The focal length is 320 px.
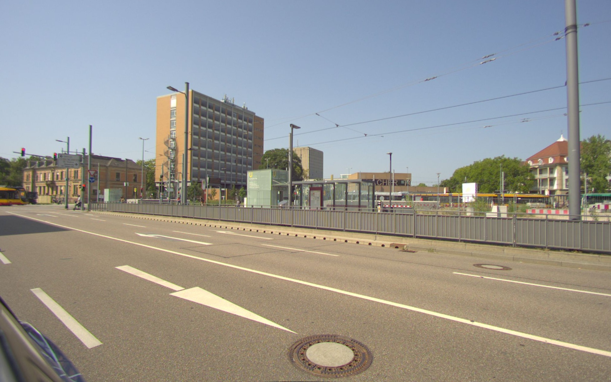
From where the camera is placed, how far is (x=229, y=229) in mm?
16552

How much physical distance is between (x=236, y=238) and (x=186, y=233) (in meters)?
3.17

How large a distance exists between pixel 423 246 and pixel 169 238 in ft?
29.2

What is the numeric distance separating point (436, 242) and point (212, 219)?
13.3 meters

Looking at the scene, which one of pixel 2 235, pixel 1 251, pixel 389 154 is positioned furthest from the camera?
pixel 389 154

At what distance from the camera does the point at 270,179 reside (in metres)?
31.7

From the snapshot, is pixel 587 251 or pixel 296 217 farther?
pixel 296 217

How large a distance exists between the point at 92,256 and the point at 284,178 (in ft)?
85.3

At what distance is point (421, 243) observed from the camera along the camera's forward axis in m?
10.4

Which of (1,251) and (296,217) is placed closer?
(1,251)

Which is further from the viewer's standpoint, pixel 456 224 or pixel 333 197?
pixel 333 197

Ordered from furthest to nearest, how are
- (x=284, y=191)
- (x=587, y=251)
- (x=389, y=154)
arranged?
(x=284, y=191), (x=389, y=154), (x=587, y=251)

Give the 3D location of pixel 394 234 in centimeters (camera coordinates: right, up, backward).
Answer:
(341, -157, -1159)

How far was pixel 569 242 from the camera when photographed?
8.08 m

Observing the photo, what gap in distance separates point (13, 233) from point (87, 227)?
120 inches

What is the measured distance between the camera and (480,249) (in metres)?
9.33

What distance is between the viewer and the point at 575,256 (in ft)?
26.0

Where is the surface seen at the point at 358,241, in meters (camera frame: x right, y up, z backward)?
(2.10, -1.81, -11.50)

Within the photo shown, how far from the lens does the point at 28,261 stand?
7.24 m

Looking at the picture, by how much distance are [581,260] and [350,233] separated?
666cm

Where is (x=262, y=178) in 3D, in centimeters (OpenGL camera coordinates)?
(-387, 117, -3227)

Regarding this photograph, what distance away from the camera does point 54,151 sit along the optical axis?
34634 mm

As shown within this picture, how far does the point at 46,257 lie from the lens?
7779mm
